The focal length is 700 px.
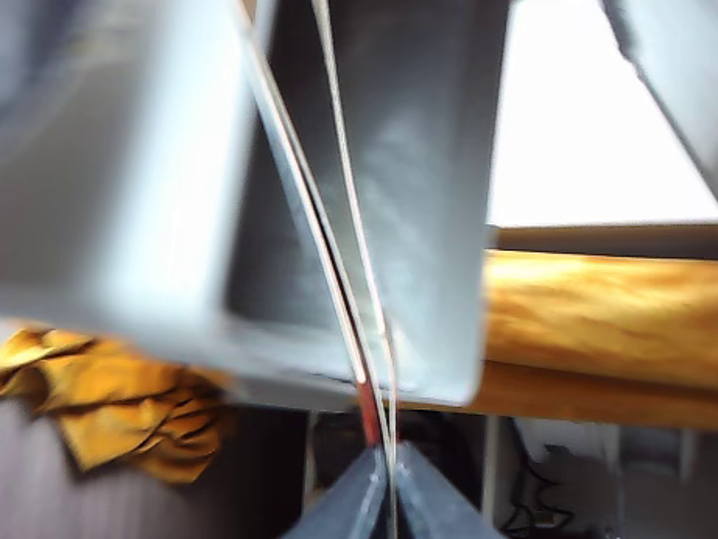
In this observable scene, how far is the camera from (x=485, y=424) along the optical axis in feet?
3.50

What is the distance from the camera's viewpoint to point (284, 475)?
1.36 metres

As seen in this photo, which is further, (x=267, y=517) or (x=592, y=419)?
(x=267, y=517)

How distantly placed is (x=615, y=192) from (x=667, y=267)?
0.12m

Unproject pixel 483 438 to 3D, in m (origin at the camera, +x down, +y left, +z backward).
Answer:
(0.261, -0.192, -1.067)

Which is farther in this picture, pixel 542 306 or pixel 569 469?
pixel 569 469

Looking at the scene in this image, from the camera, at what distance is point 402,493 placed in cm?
10.9

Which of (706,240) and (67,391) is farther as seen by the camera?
(67,391)

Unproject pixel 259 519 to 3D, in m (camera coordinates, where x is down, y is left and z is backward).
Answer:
(0.487, 0.194, -1.344)

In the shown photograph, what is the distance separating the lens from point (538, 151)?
2.475 ft

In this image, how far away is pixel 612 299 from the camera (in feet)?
1.97

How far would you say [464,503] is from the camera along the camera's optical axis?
103 millimetres

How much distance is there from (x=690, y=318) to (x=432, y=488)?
1.731 feet

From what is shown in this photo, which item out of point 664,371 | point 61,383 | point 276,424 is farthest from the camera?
point 276,424

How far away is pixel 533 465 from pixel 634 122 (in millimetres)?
592

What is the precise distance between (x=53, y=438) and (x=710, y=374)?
2.751 feet

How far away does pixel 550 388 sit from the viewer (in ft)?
2.16

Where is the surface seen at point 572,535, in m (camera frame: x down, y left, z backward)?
(0.413, -0.331, -1.066)

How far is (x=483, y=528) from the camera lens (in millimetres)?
94

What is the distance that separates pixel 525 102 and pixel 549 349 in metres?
0.30

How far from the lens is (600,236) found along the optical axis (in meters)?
0.69

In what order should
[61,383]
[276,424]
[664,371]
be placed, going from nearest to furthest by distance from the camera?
[664,371], [61,383], [276,424]

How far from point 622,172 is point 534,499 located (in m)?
0.60
